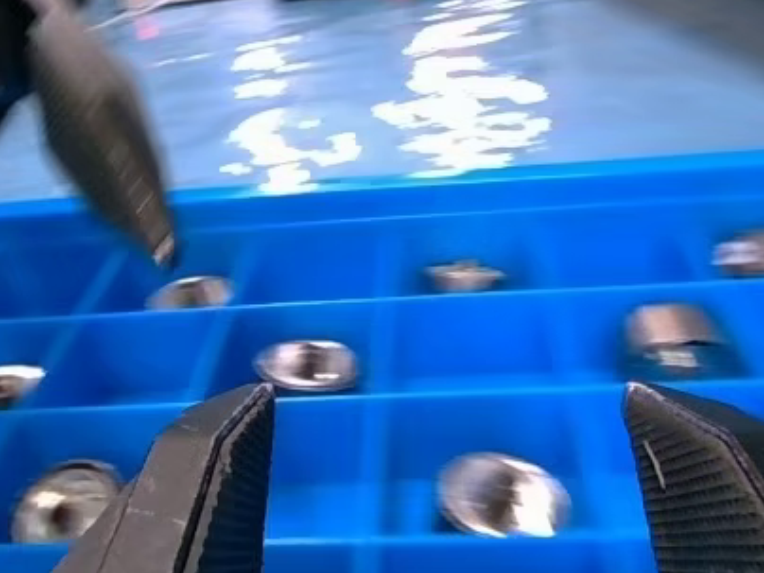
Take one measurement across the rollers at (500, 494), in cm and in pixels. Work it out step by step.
Real size ≈ 3.3 cm
Edge pixels: (437, 494), (568, 494)
Apparent size = 568 − 437 = 131 px
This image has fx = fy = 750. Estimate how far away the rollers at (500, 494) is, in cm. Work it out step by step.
Depth = focal length × real size ÷ apparent size = 750 × 3.3 ÷ 131 = 18.9 cm
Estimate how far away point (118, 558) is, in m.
0.07
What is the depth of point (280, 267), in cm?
27.9
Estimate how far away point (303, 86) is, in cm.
57.1
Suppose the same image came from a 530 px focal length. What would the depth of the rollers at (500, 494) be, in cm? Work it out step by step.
Depth = focal length × real size ÷ apparent size = 530 × 3.3 ÷ 131 = 13.4 cm
